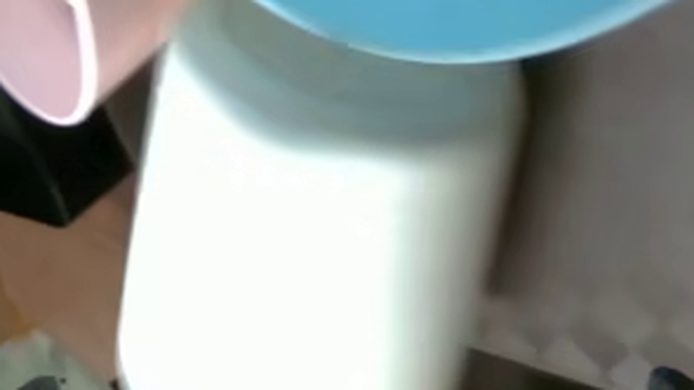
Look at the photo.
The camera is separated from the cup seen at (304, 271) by 13.0 cm.
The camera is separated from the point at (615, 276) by 15.0 cm.
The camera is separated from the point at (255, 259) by 13.1 cm.
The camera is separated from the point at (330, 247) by 12.8 cm.
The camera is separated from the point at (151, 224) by 14.3 cm.
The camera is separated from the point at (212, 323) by 14.1 cm.
